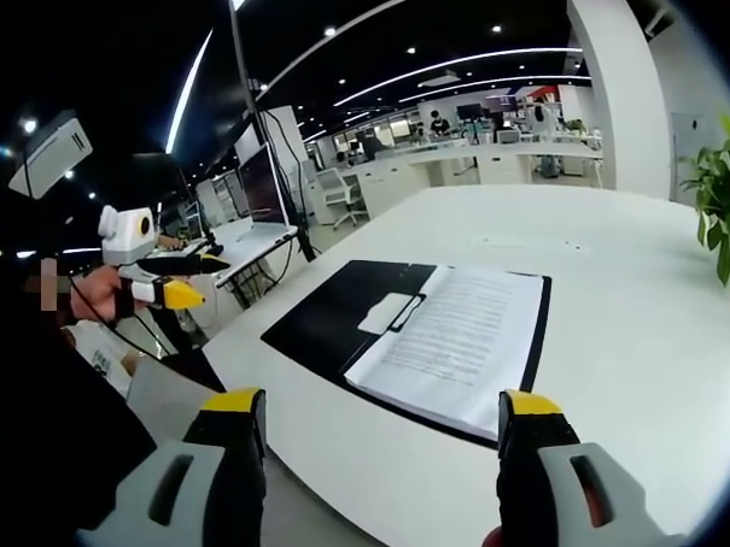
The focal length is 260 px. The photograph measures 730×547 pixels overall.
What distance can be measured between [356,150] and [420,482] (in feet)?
18.32

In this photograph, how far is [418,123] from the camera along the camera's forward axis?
5075mm

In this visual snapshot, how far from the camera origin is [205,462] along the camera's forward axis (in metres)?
0.07

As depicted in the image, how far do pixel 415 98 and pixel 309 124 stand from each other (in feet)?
8.43

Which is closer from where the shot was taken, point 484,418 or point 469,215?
point 484,418

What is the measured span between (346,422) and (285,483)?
11.3 centimetres

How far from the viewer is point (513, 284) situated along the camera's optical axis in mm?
379

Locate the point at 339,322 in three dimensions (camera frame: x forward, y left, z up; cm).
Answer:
(46.2, 4.7, -8.9)

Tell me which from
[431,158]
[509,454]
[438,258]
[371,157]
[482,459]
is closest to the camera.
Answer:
[509,454]

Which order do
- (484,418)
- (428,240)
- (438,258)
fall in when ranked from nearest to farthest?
(484,418) < (438,258) < (428,240)

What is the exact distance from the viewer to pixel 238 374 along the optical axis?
1.350ft

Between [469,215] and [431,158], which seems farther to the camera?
[431,158]

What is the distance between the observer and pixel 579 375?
0.666ft

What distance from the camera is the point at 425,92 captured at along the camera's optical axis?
4.84 m

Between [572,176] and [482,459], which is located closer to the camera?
[482,459]

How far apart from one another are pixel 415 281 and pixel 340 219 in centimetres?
318.2

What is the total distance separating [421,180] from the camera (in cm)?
278.9

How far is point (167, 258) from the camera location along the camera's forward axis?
280mm

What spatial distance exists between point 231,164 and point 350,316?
18.361ft

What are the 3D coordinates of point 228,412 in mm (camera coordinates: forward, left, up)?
(109, 75, -74)

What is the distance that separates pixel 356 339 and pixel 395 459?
0.22 meters

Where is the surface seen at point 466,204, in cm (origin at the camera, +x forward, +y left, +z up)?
(83.1, -35.5, 24.9)

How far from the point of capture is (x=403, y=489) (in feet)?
0.59
